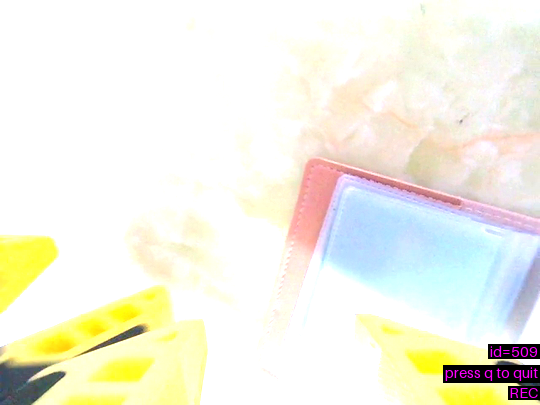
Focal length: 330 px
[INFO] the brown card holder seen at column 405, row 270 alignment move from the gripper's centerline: right: 4.6 cm, up: 0.1 cm
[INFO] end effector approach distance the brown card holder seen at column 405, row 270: 2.8 cm
